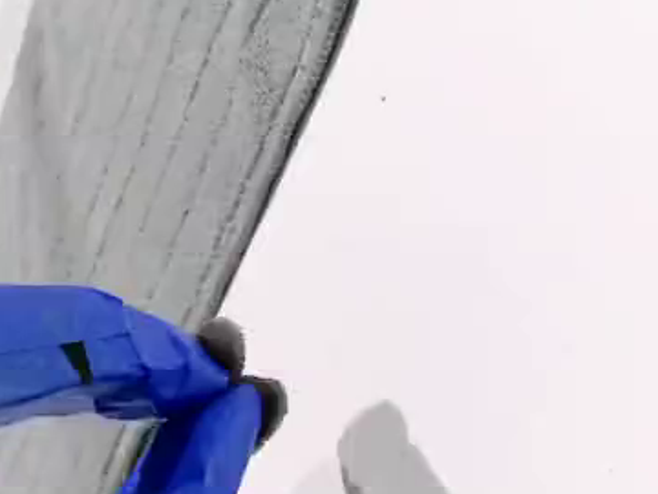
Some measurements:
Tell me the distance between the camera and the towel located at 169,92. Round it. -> Somewhere near 29 cm.
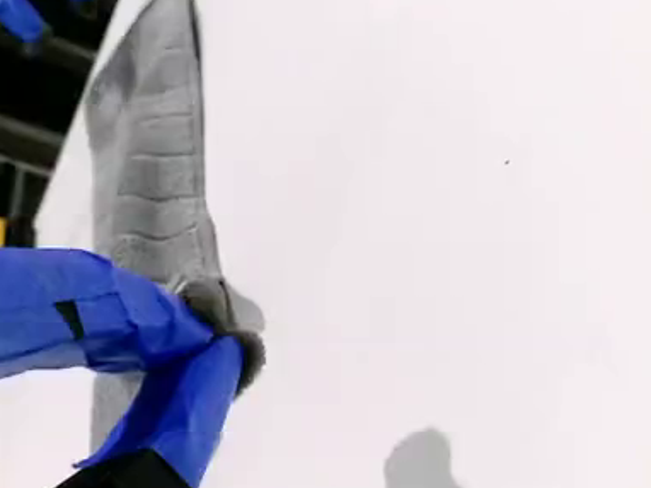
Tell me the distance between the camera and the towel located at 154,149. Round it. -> Somewhere near 42 cm.
